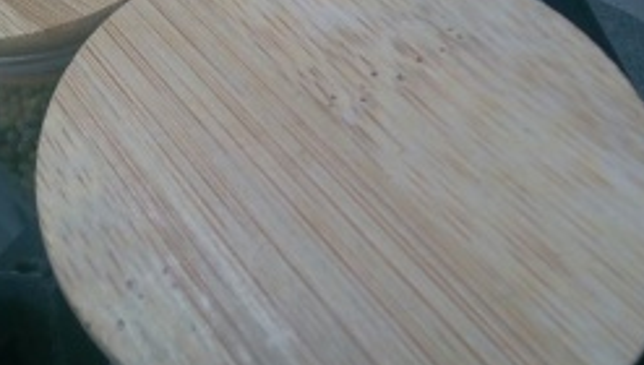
camera range to the round lid at pixel (355, 199) - 55 mm
the spot at pixel (483, 9) camera distance - 67 mm
sensor-to-spot at pixel (535, 71) distance - 63 mm
Distance (the round lid at pixel (355, 199), the spot at pixel (483, 9)) - 29 mm
